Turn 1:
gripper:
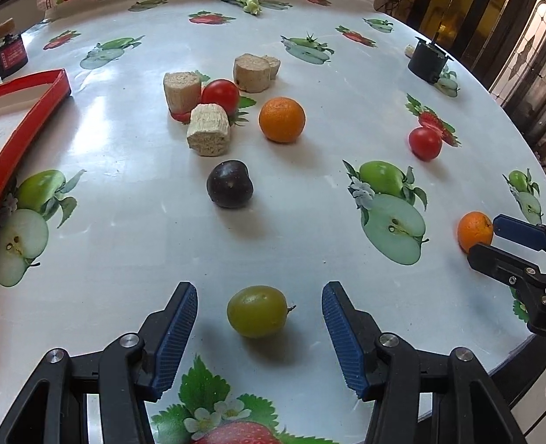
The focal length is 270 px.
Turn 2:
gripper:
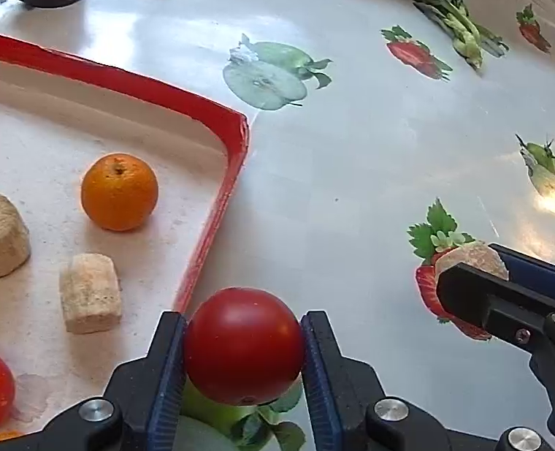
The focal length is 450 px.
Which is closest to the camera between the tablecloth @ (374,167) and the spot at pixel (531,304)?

The spot at pixel (531,304).

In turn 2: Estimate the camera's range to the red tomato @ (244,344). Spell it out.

Ten centimetres.

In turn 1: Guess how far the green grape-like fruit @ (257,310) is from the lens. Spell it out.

Eleven centimetres.

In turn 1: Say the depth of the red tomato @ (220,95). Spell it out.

Eighteen centimetres.

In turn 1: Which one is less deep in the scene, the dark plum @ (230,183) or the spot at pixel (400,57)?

The dark plum @ (230,183).

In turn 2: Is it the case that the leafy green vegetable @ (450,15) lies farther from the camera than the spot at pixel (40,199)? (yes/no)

Yes.

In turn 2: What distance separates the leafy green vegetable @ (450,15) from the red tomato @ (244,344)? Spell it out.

Fifty-two centimetres.

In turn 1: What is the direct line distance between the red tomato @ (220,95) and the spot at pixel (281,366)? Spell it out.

Eighteen centimetres.

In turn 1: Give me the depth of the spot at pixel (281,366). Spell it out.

Twelve centimetres.

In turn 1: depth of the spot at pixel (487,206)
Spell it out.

Twenty-two centimetres.

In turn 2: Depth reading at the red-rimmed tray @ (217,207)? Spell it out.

Twenty-one centimetres.

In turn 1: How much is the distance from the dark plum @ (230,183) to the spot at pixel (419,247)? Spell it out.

Fourteen centimetres.

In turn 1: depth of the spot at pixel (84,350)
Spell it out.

Ten centimetres.

